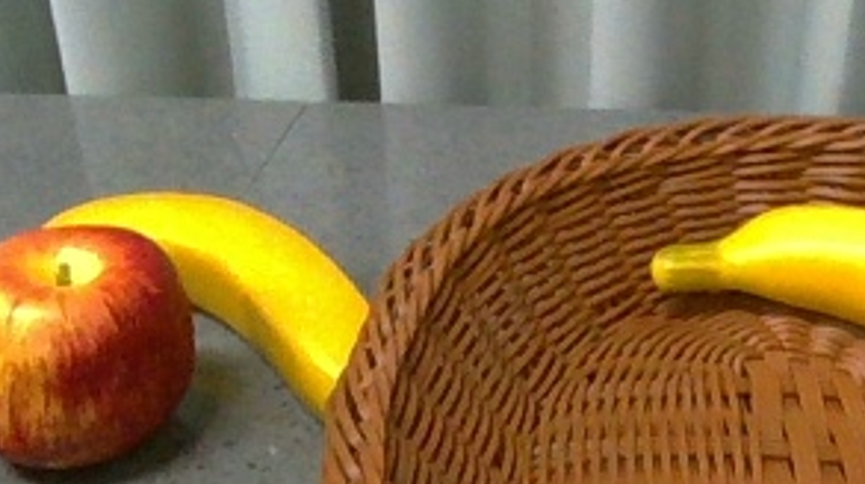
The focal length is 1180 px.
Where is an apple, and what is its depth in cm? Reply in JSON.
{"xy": [72, 314], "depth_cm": 33.4}
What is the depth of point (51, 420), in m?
0.334
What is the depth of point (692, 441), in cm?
35.4
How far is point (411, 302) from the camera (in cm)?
32.2
